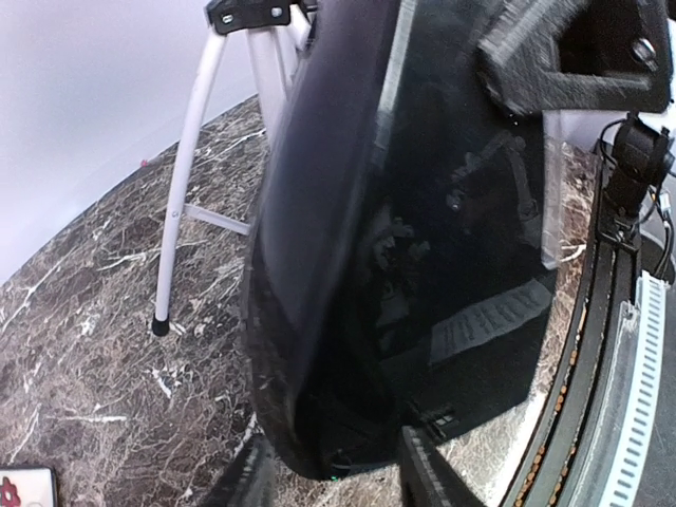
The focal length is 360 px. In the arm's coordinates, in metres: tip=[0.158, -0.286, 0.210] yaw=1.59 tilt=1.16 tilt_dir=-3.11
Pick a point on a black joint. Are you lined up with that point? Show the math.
Black joint: at (228, 16)
Spot straight below the gripper: (338, 450)
Error right in the picture ≈ -0.058 m
Error up in the picture ≈ 0.212 m
Picture right, in the arm's axes = (cos(yaw), sin(yaw)) = (cos(1.59), sin(1.59)) = (-0.019, 1.000)
Picture up, in the arm's axes = (-sin(yaw), cos(yaw)) = (-1.000, -0.019)
Move = error right * picture right + error up * picture up = -0.058 * (-0.019, 1.000) + 0.212 * (-1.000, -0.019) = (-0.211, -0.062) m
Goal = tip + move = (0.158, -0.286) + (-0.211, -0.062) = (-0.053, -0.348) m
Length of the move = sqrt((-0.211)^2 + (-0.062)^2) = 0.220 m
Lined up (within 0.02 m)? 0.220 >= 0.02, so no
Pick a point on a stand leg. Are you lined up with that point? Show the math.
Stand leg: at (214, 47)
Spot straight below the gripper: (338, 450)
Error right in the picture ≈ -0.070 m
Error up in the picture ≈ 0.208 m
Picture right, in the arm's axes = (cos(yaw), sin(yaw)) = (cos(1.59), sin(1.59)) = (-0.019, 1.000)
Picture up, in the arm's axes = (-sin(yaw), cos(yaw)) = (-1.000, -0.019)
Move = error right * picture right + error up * picture up = -0.070 * (-0.019, 1.000) + 0.208 * (-1.000, -0.019) = (-0.207, -0.074) m
Goal = tip + move = (0.158, -0.286) + (-0.207, -0.074) = (-0.049, -0.360) m
Length of the move = sqrt((-0.207)^2 + (-0.074)^2) = 0.220 m
Lined up (within 0.02 m)? 0.220 >= 0.02, so no
